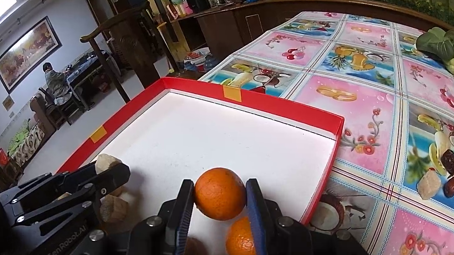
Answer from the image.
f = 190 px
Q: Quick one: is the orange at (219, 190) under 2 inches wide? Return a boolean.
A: True
